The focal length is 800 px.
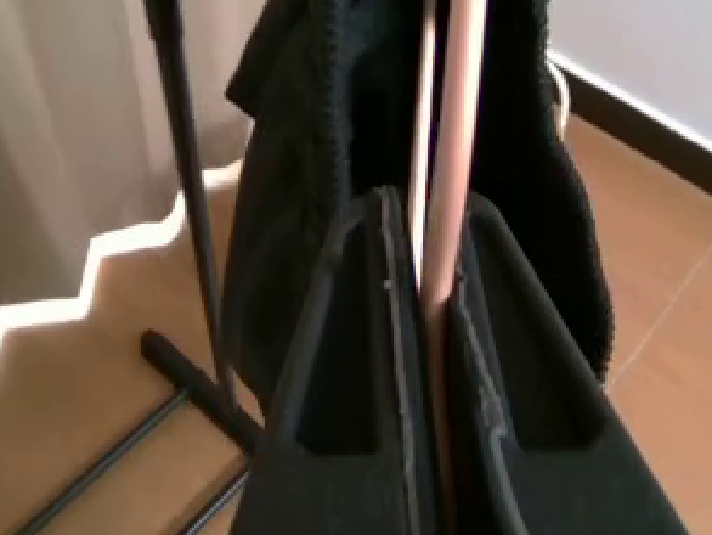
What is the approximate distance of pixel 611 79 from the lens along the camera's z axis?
143.9 centimetres

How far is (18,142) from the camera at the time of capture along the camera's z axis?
110.0 cm

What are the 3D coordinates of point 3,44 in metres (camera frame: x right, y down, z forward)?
(-0.444, -0.281, 0.984)

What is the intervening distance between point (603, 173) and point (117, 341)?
3.124ft

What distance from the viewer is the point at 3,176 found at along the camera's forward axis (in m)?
1.12

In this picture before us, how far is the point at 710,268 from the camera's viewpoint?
1436 millimetres

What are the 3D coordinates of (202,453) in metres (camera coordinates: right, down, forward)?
(-0.227, 0.277, 1.177)

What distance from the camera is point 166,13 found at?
58.0 centimetres

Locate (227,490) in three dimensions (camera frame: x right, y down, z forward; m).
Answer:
(-0.184, 0.321, 1.138)

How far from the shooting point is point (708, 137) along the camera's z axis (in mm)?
1398

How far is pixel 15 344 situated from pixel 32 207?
9.46 inches

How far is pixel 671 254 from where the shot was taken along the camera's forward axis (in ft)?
4.76

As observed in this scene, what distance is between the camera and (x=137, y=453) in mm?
1174

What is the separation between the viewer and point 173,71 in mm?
632

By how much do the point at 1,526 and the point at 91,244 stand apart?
0.47 metres
